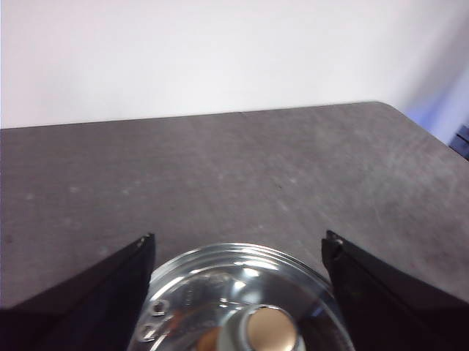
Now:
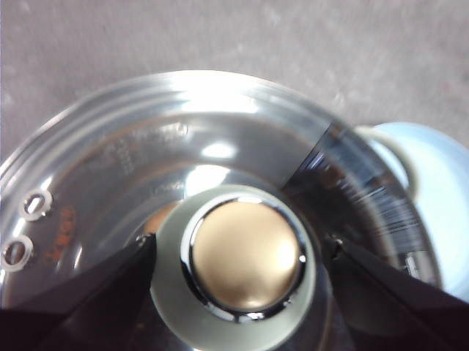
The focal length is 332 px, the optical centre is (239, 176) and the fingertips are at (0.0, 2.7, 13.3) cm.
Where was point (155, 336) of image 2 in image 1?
out of view
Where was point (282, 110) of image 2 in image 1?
[292, 270]
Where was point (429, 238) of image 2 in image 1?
out of view
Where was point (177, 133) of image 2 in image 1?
[224, 279]
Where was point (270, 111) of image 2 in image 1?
[283, 270]
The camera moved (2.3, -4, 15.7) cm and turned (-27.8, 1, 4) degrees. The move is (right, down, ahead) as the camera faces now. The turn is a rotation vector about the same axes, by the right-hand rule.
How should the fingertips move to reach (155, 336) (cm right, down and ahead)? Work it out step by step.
Match in image 1: out of view, so can't triangulate
Depth by eye ≈ 15.7 cm
Right of the camera = (x - centre x) · depth / focal length = (155 - 239) · 15.7 / 332 = -4.0 cm
Down from the camera = (y - centre y) · depth / focal length = (336 - 176) · 15.7 / 332 = 7.6 cm
From the fingertips = (right, down, depth) - fingertips = (-4.0, 7.6, 15.7) - (0.0, 2.7, 13.3) = (-4.0, 4.9, 2.4) cm
Between the fingers? no
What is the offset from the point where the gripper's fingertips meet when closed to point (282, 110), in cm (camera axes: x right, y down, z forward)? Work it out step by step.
Match in image 1: (292, 270)
Lens distortion: small
Without the rotation = (292, 270) rotated by (27.8, -1, -4) degrees = (286, 102)
Shift in y = 102 - 110 = -8 px, too small to triangulate
Depth by eye ≈ 21.7 cm
Right of the camera = (x - centre x) · depth / focal length = (282 - 239) · 21.7 / 332 = 2.8 cm
Down from the camera = (y - centre y) · depth / focal length = (110 - 176) · 21.7 / 332 = -4.3 cm
From the fingertips = (right, down, depth) - fingertips = (2.8, -4.3, 21.7) - (0.0, 2.7, 13.3) = (2.8, -7.0, 8.4) cm
Between the fingers? no
